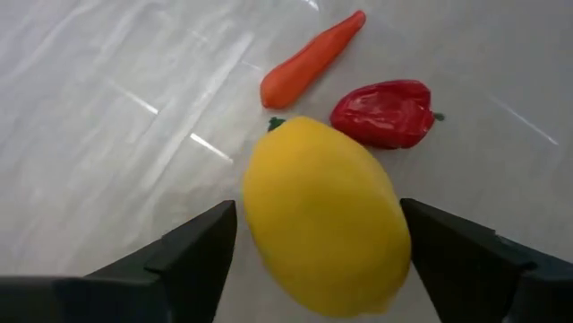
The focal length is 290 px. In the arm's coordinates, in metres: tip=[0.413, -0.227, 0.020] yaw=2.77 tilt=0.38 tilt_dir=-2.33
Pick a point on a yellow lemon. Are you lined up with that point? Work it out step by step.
Yellow lemon: at (327, 215)
Going straight down, the gripper lands at: (315, 215)
Offset right in the image ≈ -0.004 m
Offset up in the image ≈ 0.005 m
Image right, in the arm's axes = (cos(yaw), sin(yaw)) = (cos(2.77), sin(2.77)) = (-0.932, 0.363)
Image up, in the arm's axes = (-sin(yaw), cos(yaw)) = (-0.363, -0.932)
Move = offset right × image right + offset up × image up = -0.004 × (-0.932, 0.363) + 0.005 × (-0.363, -0.932) = (0.002, -0.006) m
Goal = tip + move = (0.413, -0.227) + (0.002, -0.006) = (0.415, -0.233) m
Length of the move = √(0.002² + (-0.006)²) = 0.006 m
Lined up (within 0.02 m)? 0.006 < 0.02, so yes
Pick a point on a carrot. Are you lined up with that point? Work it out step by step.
Carrot: at (310, 61)
Going straight down, the gripper lands at: (315, 215)
Offset right in the image ≈ -0.001 m
Offset up in the image ≈ 0.060 m
Image right, in the arm's axes = (cos(yaw), sin(yaw)) = (cos(2.77), sin(2.77)) = (-0.932, 0.363)
Image up, in the arm's axes = (-sin(yaw), cos(yaw)) = (-0.363, -0.932)
Move = offset right × image right + offset up × image up = -0.001 × (-0.932, 0.363) + 0.060 × (-0.363, -0.932) = (-0.021, -0.056) m
Goal = tip + move = (0.413, -0.227) + (-0.021, -0.056) = (0.392, -0.283) m
Length of the move = √((-0.021)² + (-0.056)²) = 0.060 m
Lined up (within 0.02 m)? 0.060 ≥ 0.02, so no
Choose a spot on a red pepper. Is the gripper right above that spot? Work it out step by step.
Red pepper: at (383, 113)
Going straight down, the gripper lands at: (315, 215)
Offset right in the image ≈ 0.024 m
Offset up in the image ≈ 0.037 m
Image right, in the arm's axes = (cos(yaw), sin(yaw)) = (cos(2.77), sin(2.77)) = (-0.932, 0.363)
Image up, in the arm's axes = (-sin(yaw), cos(yaw)) = (-0.363, -0.932)
Move = offset right × image right + offset up × image up = 0.024 × (-0.932, 0.363) + 0.037 × (-0.363, -0.932) = (-0.036, -0.026) m
Goal = tip + move = (0.413, -0.227) + (-0.036, -0.026) = (0.377, -0.253) m
Length of the move = √((-0.036)² + (-0.026)²) = 0.044 m
Lined up (within 0.02 m)? 0.044 ≥ 0.02, so no
